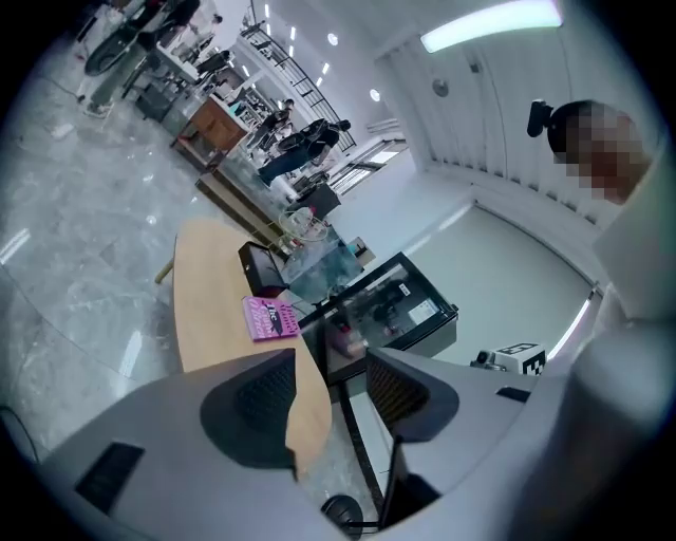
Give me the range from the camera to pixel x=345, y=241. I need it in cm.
255.5 centimetres
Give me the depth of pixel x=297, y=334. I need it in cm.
67.2 centimetres
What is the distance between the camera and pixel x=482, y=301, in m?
1.142 metres
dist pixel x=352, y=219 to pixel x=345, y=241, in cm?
56.9 centimetres
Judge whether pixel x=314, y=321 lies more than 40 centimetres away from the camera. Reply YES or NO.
YES
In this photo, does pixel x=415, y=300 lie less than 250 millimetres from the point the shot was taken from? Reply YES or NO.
NO
